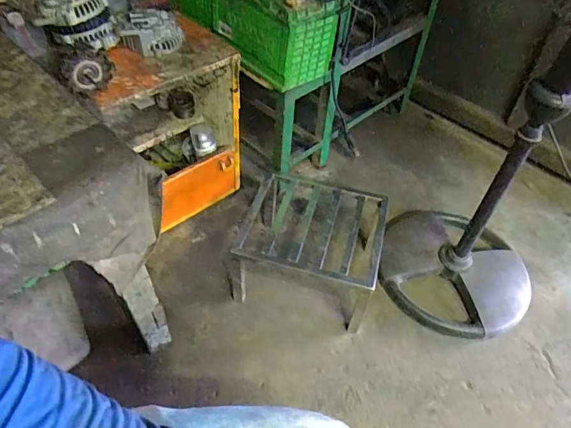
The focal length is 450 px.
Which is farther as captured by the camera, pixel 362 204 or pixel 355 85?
pixel 355 85

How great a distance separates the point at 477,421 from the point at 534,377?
0.657 feet

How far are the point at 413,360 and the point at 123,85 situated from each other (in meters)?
0.946

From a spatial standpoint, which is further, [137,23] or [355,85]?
[355,85]

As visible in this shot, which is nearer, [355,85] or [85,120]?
[85,120]

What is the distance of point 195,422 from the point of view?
454mm

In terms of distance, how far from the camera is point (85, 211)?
2.288 feet

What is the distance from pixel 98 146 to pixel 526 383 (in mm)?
1096

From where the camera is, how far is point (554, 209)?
1.529m

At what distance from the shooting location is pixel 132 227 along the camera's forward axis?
0.763 meters

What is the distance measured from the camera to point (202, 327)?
1.169 m

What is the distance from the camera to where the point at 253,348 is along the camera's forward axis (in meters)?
1.154

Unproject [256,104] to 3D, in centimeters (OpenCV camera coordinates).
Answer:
(-9.4, -35.3, 146.6)

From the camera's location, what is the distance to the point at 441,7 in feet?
4.885

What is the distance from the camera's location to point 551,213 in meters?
1.521

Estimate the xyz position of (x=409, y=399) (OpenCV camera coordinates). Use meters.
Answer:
(0.292, 0.436, 1.069)

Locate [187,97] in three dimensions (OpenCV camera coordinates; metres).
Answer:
(-0.305, -0.364, 1.415)

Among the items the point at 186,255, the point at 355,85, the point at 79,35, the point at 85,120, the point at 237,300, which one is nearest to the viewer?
the point at 85,120

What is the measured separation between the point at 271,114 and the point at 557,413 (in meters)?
1.146

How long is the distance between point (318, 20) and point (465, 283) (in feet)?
2.566

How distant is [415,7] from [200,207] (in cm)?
94.3

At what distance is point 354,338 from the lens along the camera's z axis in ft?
3.751

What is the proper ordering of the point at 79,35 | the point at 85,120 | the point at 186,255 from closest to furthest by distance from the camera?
the point at 85,120
the point at 79,35
the point at 186,255
